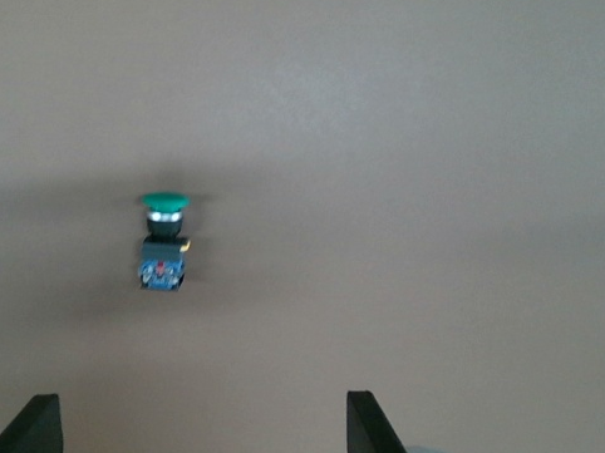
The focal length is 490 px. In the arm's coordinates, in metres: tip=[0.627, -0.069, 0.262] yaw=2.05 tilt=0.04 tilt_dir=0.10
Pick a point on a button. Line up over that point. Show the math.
Button: at (165, 240)
Spot straight below the gripper: (225, 247)
Error right in the picture ≈ -0.049 m
Error up in the picture ≈ 0.010 m
Picture right, in the arm's axes = (cos(yaw), sin(yaw)) = (cos(2.05), sin(2.05)) = (-0.461, 0.887)
Picture up, in the arm's axes = (-sin(yaw), cos(yaw)) = (-0.887, -0.461)
Move = error right × picture right + error up × picture up = -0.049 × (-0.461, 0.887) + 0.010 × (-0.887, -0.461) = (0.014, -0.048) m
Goal = tip + move = (0.627, -0.069) + (0.014, -0.048) = (0.641, -0.117) m
Distance to move = √(0.014² + (-0.048)²) = 0.050 m
Lined up to begin with (within 0.02 m)? 0.050 ≥ 0.02, so no
